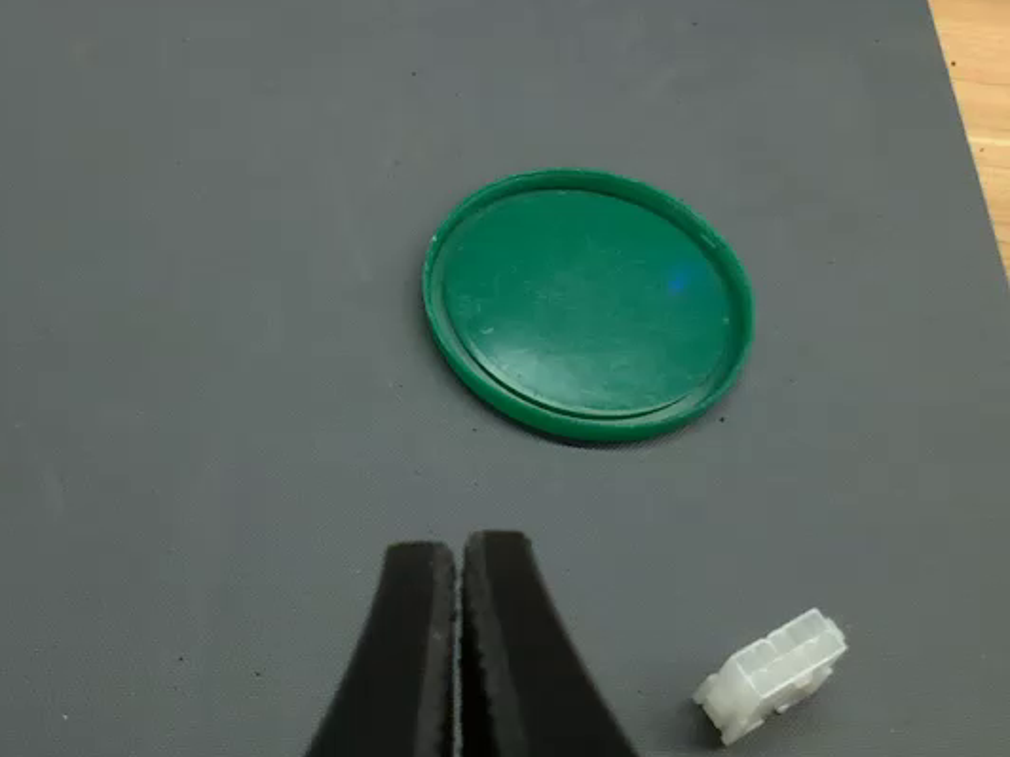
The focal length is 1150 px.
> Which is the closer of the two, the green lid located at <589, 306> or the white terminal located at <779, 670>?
white terminal
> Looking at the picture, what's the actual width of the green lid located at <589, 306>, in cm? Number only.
8.4
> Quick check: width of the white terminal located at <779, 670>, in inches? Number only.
0.5
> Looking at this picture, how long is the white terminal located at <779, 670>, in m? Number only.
0.030
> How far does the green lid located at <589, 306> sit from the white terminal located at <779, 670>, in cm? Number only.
10.6
